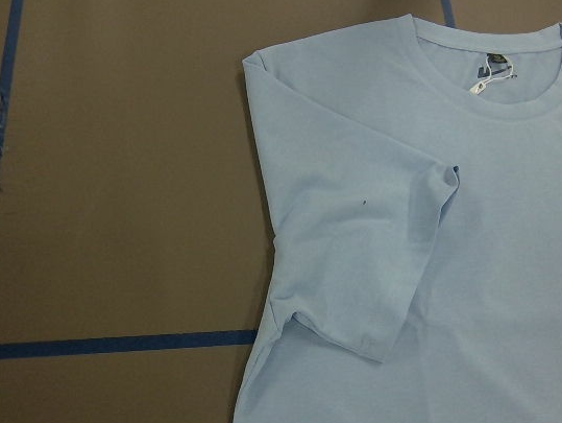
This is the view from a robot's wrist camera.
What depth would a depth sensor at the camera report for pixel (443,187)? (Unit: millimeters) Answer: 399 mm
How far back from the lens is pixel (213,303)? (Unit: millimeters) Answer: 352 mm
Find the distance between pixel (389,360) and pixel (119,372). (Unit: millimeters) Answer: 189 mm
What's the depth to pixel (119,372)? (Unit: millimeters) Answer: 328 mm
Determine the distance from pixel (171,115) to pixel (155,232). (Unit: millimeters) Answer: 102 mm
At what distance from the camera does pixel (171,115) appear? (Unit: millimeters) Answer: 403 mm
In this picture, how far from the camera is pixel (155,232)? (Unit: millimeters) Answer: 365 mm
Camera distance of pixel (281,290)? (Unit: millimeters) Answer: 351 mm
